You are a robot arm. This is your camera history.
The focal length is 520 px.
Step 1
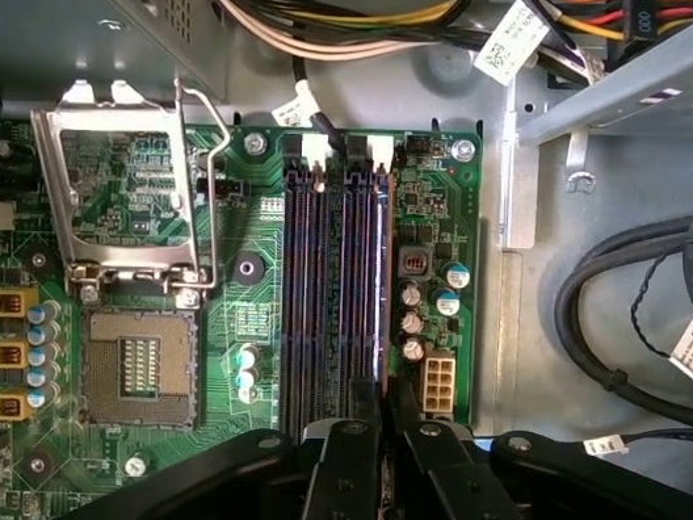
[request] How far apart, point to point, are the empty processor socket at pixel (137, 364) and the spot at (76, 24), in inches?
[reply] Taking depth into account, the empty processor socket at pixel (137, 364) and the spot at (76, 24) are 4.5in apart.
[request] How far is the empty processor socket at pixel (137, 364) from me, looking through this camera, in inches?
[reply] From the look of it, the empty processor socket at pixel (137, 364) is 7.2in from the camera.
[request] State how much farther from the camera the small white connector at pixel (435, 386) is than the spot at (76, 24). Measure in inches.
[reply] The camera's distance to the small white connector at pixel (435, 386) is greater than its distance to the spot at (76, 24) by 2.4in.
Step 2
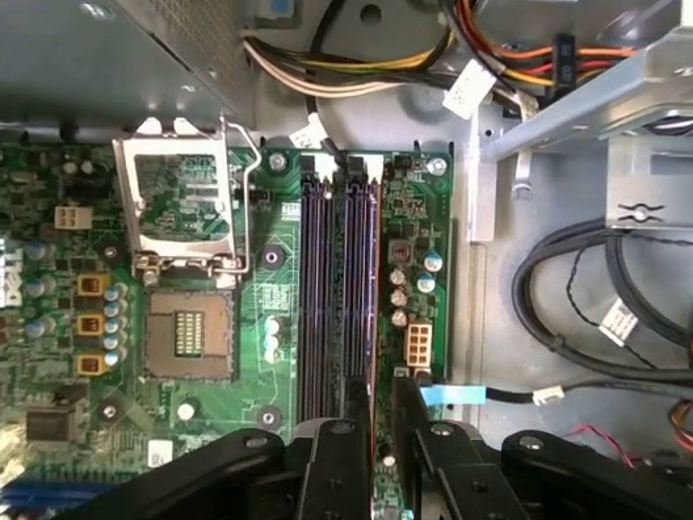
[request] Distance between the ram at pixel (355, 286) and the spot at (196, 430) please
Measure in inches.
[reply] The estimated distance from the spot at (196, 430) to the ram at pixel (355, 286) is 4.0in.
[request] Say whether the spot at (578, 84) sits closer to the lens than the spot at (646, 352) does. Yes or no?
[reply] Yes
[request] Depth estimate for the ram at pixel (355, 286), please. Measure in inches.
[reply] From the viewpoint of this photo, the ram at pixel (355, 286) is 9.1in away.
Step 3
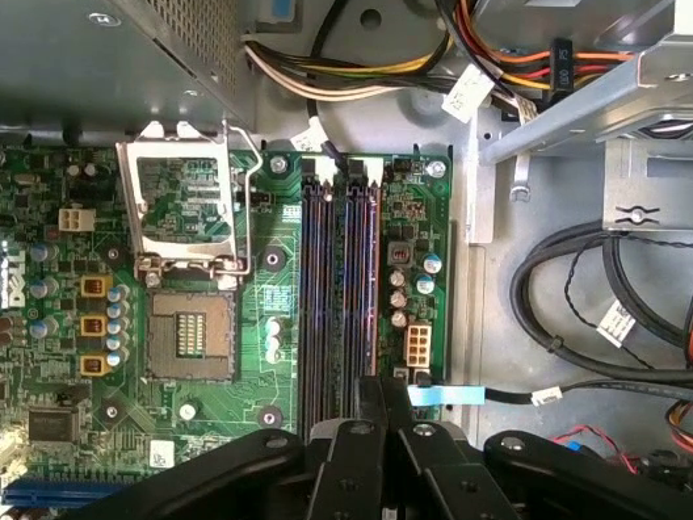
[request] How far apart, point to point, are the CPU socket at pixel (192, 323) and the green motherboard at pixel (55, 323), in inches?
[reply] The distance of the CPU socket at pixel (192, 323) from the green motherboard at pixel (55, 323) is about 2.5in.
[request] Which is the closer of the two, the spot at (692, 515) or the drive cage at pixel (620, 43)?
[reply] In the comparison between the spot at (692, 515) and the drive cage at pixel (620, 43), the closer to the camera is the spot at (692, 515).
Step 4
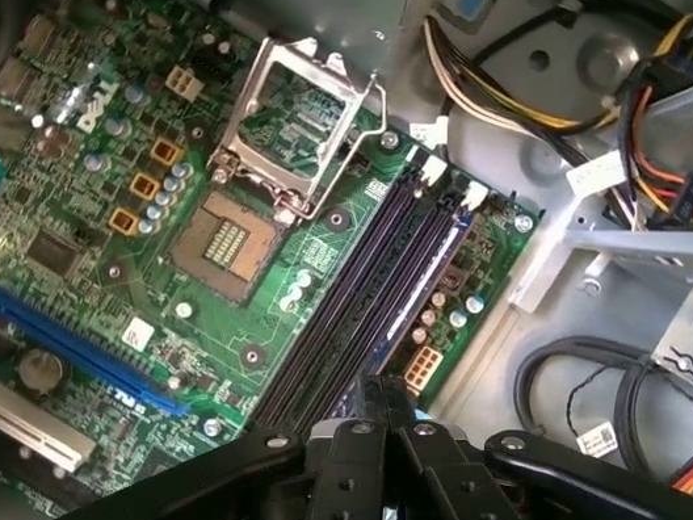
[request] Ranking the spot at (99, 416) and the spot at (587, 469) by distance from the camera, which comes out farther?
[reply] Of the spot at (99, 416) and the spot at (587, 469), the one with the larger depth is the spot at (99, 416).
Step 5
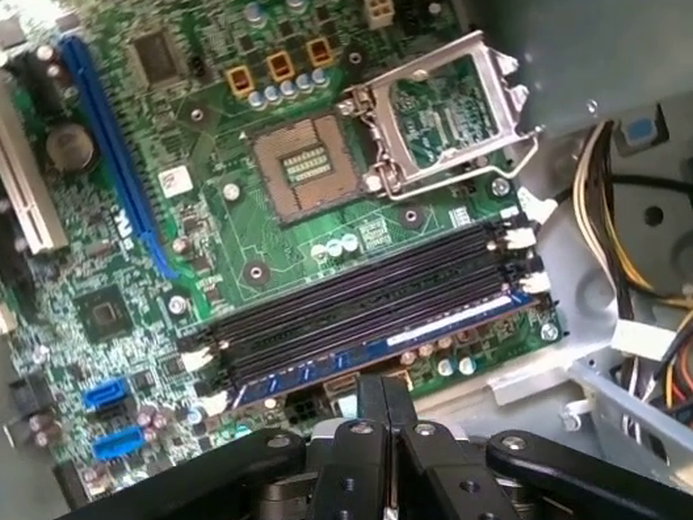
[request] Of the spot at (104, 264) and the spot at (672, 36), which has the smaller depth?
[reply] Depth-wise, of the spot at (104, 264) and the spot at (672, 36), the nearer is the spot at (672, 36).
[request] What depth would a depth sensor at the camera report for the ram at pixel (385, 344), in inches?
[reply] The ram at pixel (385, 344) sits 8.6in from the camera.
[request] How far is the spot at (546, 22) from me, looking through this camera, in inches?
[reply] The photo places the spot at (546, 22) at a depth of 6.9in.
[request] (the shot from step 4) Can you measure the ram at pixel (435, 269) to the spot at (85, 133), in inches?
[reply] Straight-line distance, the ram at pixel (435, 269) to the spot at (85, 133): 6.7in.
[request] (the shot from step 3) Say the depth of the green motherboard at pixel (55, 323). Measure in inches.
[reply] The photo places the green motherboard at pixel (55, 323) at a depth of 9.4in.
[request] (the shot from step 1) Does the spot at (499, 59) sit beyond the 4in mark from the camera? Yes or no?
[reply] Yes
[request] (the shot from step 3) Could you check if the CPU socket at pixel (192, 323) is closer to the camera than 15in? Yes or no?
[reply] Yes
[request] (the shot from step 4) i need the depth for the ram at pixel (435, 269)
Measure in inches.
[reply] The ram at pixel (435, 269) sits 8.9in from the camera.
